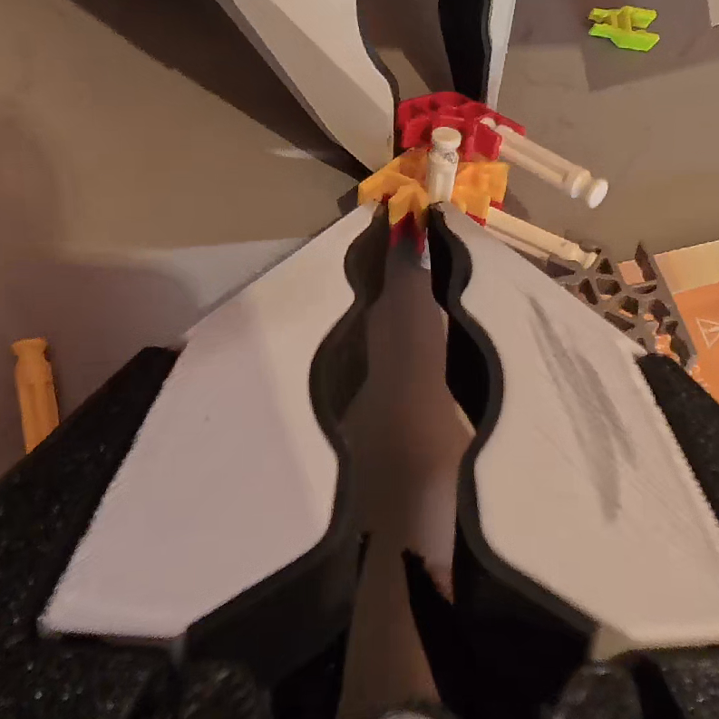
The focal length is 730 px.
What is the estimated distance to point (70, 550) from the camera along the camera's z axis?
0.244 ft

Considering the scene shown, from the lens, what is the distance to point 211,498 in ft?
0.26

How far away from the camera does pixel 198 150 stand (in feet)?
0.53

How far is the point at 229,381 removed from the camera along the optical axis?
0.09m
